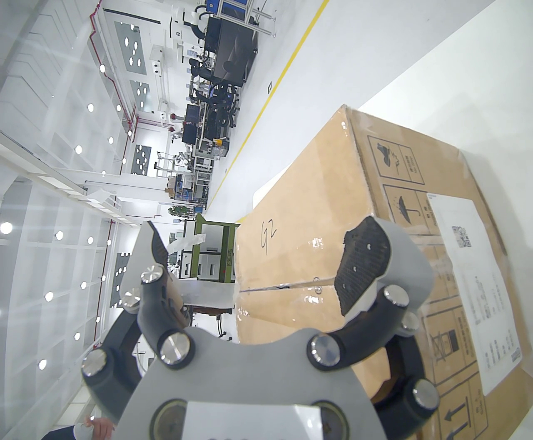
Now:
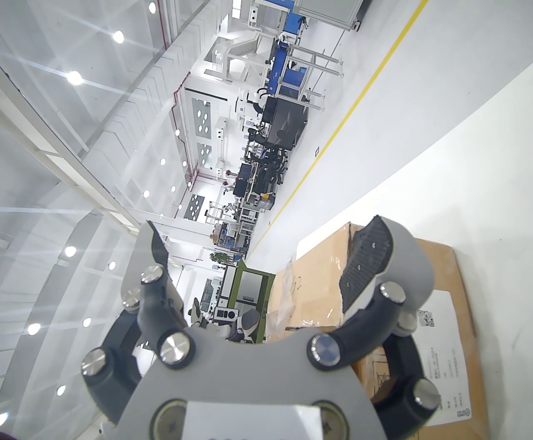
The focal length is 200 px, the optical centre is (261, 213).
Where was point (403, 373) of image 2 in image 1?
on the gripper
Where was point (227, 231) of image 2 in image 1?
[182, 183]
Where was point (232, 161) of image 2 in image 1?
[177, 102]
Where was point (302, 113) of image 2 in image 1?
[252, 39]
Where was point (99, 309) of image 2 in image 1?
[58, 282]
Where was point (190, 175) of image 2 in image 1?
[128, 122]
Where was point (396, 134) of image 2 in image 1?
[352, 66]
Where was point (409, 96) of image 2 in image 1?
[367, 21]
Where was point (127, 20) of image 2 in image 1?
out of view
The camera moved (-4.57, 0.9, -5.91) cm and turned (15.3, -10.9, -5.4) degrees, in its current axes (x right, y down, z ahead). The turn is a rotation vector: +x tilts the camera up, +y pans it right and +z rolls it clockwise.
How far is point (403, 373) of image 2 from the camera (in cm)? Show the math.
In image 1: it moves with the camera, so can't triangulate
Depth ~ 6.3 cm
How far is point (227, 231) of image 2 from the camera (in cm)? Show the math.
In image 1: (182, 183)
Lens distortion: small
With the camera's turn undone = (182, 183) rotated by (-15.3, 10.9, 5.4) degrees = (224, 232)
Disparity in x = 224 - 227 = -3 px, too small to triangulate
Depth ~ 560.7 cm
